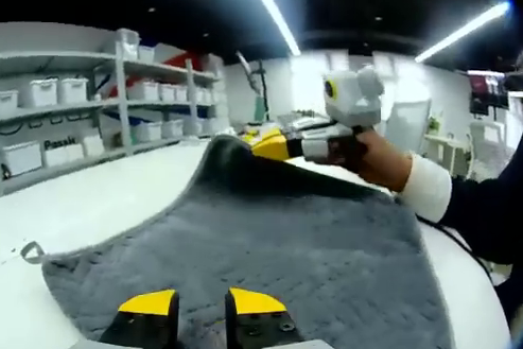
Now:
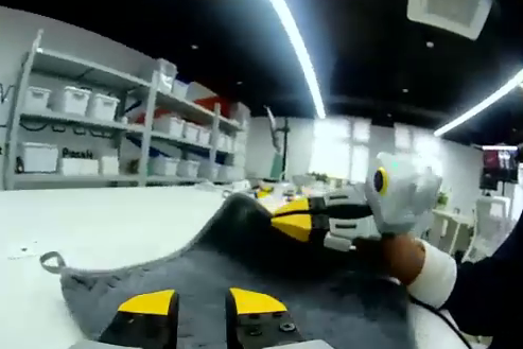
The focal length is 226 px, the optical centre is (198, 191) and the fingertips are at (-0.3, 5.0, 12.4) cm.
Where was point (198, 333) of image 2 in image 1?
[188, 295]
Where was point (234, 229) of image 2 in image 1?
[221, 172]
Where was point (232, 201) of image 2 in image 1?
[215, 144]
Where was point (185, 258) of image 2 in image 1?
[171, 216]
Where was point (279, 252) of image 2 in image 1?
[268, 184]
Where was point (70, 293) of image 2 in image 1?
[53, 280]
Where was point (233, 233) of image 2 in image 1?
[220, 177]
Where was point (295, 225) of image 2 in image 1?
[272, 142]
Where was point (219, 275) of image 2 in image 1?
[210, 226]
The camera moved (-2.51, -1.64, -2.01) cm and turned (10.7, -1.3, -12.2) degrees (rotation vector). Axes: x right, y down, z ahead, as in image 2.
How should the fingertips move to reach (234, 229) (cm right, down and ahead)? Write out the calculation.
Same point in image 1: (221, 172)
Lens distortion: small
Without the rotation = (221, 172) rotated by (-10.7, 1.3, 12.2) degrees = (225, 220)
Shift in x = 225 - 234 = -9 px, too small to triangulate
Depth ≈ 28.6 cm
Right of the camera ≈ 4.8 cm
Down from the camera ≈ 4.9 cm
From the fingertips = (right, down, depth) - fingertips = (4.8, 4.9, 28.6) - (-0.3, 5.0, 12.4) = (5.1, -0.1, 16.2) cm
Would closing now pinch that exact spot? no
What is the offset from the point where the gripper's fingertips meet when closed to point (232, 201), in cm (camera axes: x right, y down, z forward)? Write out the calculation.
Same point in image 1: (215, 144)
Lens distortion: small
Without the rotation = (215, 144) rotated by (-10.7, 1.3, 12.2) degrees = (225, 192)
Shift in y = 192 - 201 = -9 px, too small to triangulate
Depth ≈ 27.0 cm
Right of the camera ≈ 4.2 cm
Down from the camera ≈ 1.1 cm
From the fingertips = (right, down, depth) - fingertips = (4.2, 1.1, 27.0) - (-0.3, 5.0, 12.4) = (4.5, -3.9, 14.6) cm
Would closing now pinch that exact spot? no
